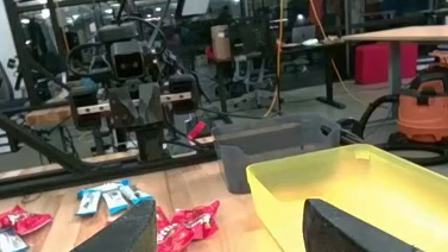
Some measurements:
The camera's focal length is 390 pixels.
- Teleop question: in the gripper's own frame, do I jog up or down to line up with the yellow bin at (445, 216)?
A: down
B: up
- A
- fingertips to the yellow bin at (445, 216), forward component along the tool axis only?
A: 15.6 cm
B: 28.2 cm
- B
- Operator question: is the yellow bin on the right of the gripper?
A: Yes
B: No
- A
